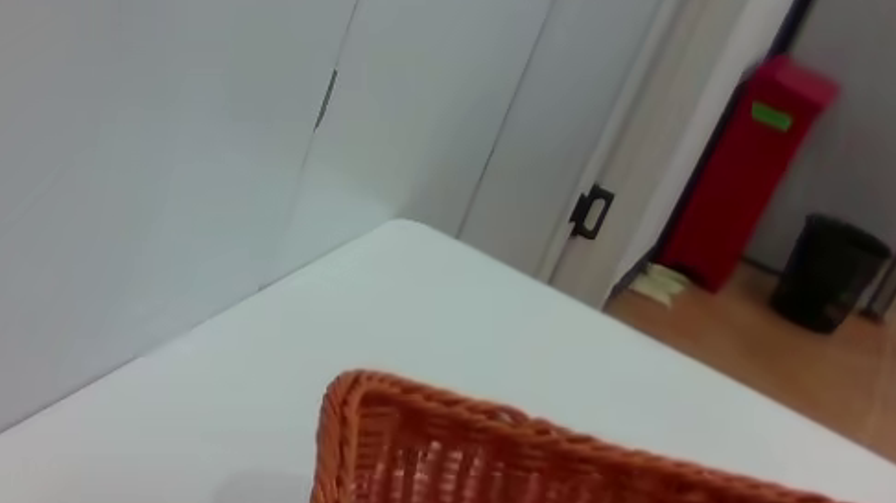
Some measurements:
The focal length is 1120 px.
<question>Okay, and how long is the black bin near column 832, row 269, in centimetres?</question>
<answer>33.1 cm</answer>
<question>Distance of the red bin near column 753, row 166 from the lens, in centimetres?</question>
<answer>325.4 cm</answer>
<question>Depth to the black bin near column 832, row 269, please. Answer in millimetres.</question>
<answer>3309 mm</answer>
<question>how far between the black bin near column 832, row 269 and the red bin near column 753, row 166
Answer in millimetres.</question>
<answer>395 mm</answer>
